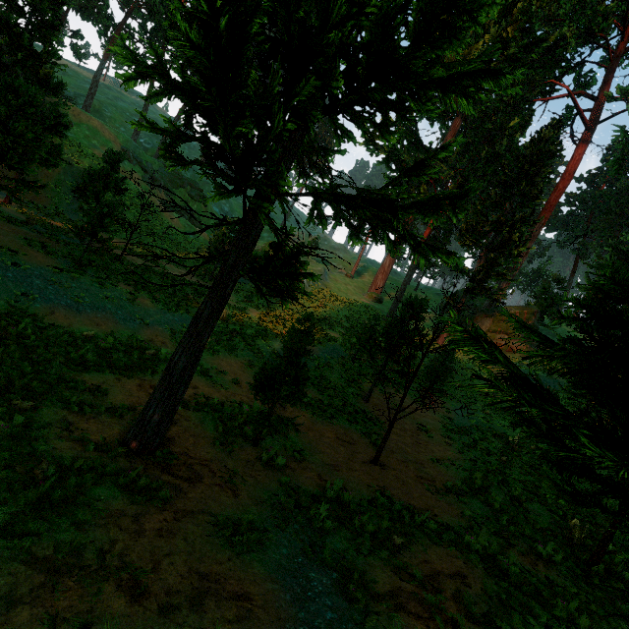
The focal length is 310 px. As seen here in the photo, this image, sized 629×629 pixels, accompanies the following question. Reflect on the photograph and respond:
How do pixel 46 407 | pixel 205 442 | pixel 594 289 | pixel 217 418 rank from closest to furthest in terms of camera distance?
pixel 594 289, pixel 46 407, pixel 205 442, pixel 217 418

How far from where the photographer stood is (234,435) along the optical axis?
9.36 metres

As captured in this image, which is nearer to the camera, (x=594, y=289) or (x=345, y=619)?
(x=594, y=289)

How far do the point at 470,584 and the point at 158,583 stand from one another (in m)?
5.86

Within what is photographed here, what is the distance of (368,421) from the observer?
14180mm

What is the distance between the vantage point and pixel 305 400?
13758 millimetres

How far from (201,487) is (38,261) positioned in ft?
43.1

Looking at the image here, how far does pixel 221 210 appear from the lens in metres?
61.7

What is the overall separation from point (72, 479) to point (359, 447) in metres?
9.02

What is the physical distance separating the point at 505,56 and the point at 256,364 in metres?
45.2

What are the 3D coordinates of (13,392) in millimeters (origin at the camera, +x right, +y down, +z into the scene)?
(-6432, 1668, 6715)

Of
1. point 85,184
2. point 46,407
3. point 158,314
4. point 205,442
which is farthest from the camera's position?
point 85,184

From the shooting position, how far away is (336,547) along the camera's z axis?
6168 millimetres

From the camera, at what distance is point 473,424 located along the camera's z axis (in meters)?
17.6

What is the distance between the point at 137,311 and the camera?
15.0 metres

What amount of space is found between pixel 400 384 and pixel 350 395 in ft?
9.31

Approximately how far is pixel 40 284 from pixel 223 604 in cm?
1385

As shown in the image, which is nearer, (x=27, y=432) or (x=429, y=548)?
(x=27, y=432)

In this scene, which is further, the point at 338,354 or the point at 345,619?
the point at 338,354

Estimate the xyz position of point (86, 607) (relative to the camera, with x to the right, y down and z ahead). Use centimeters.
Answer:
(-249, 321, 344)

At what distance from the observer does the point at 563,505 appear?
10.9 m

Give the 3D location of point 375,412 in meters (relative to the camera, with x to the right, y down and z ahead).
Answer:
(3.09, 4.92, 15.81)

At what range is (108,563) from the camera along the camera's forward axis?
403 centimetres
